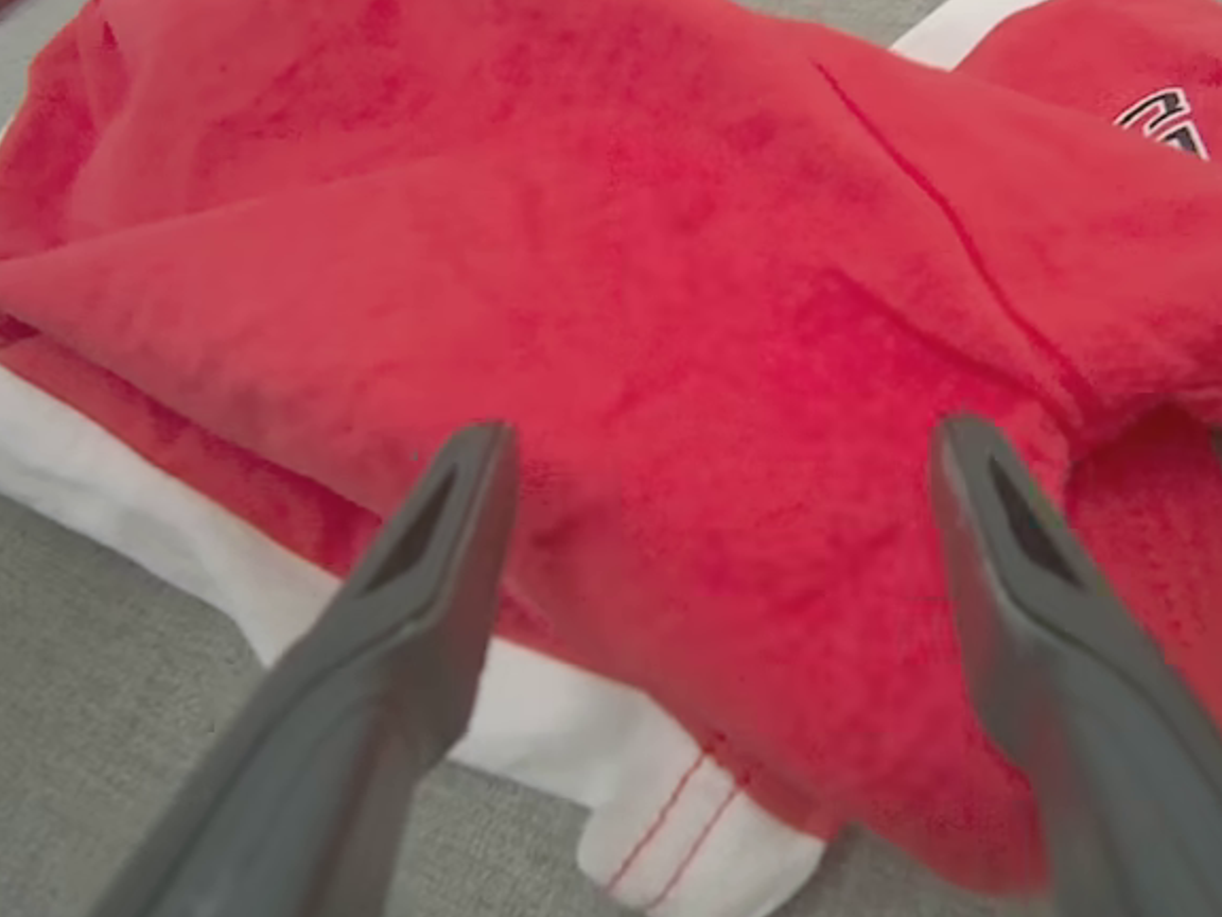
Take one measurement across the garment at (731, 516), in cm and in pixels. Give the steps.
Actual size ≈ 12.7 cm
Edge pixels: (608, 895), (885, 47)
Apparent size = √((885 - 608)² + (895 - 47)²) = 892 px
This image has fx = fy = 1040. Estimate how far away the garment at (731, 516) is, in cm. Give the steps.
Depth = focal length × actual size / apparent size = 1040 × 12.7 / 892 = 14.8 cm
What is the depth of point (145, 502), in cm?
16.6
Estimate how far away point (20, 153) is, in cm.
21.7
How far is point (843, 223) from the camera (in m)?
0.14
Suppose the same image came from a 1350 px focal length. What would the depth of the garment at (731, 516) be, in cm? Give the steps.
Depth = focal length × actual size / apparent size = 1350 × 12.7 / 892 = 19.2 cm
